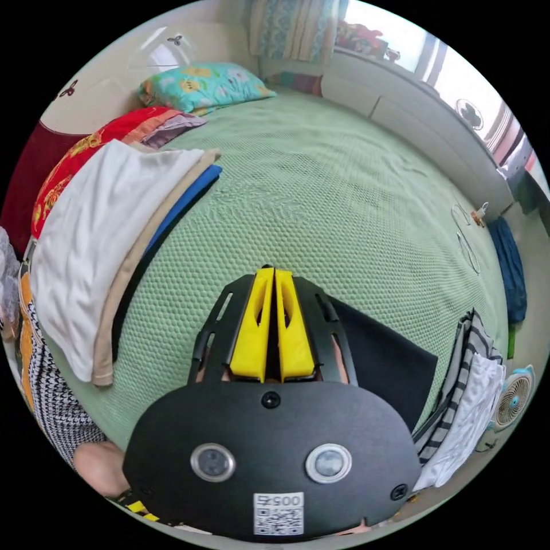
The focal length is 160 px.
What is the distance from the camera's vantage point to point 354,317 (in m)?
0.16

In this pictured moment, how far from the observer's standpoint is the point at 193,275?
6.11 inches

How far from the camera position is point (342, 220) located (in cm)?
20.2

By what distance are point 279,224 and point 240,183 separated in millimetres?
99

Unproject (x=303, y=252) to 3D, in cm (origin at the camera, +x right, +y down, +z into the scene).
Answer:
(3.1, -2.9, 17.8)

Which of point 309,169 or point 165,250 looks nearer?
point 165,250

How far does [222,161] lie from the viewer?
0.23 metres

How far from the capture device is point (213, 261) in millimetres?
163

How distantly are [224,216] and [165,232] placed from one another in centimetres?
7.6

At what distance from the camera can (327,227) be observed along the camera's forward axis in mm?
194

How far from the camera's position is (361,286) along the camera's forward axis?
17.2 centimetres

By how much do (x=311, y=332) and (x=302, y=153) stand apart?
0.33 meters

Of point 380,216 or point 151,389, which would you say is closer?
point 151,389

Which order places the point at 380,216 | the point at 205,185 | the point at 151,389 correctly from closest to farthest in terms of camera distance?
the point at 151,389
the point at 205,185
the point at 380,216

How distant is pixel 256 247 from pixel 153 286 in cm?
12.4

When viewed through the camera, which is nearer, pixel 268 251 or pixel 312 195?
pixel 268 251

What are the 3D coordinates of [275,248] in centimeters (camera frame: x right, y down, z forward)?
(-0.1, -3.4, 17.6)

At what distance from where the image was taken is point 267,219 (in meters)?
0.19

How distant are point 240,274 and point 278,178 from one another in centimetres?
16.8

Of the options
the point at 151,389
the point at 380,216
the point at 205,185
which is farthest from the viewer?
the point at 380,216

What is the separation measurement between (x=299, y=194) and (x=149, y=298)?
233 millimetres

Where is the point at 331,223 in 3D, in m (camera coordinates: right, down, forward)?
(0.072, -0.073, 0.198)

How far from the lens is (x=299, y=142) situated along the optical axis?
278mm
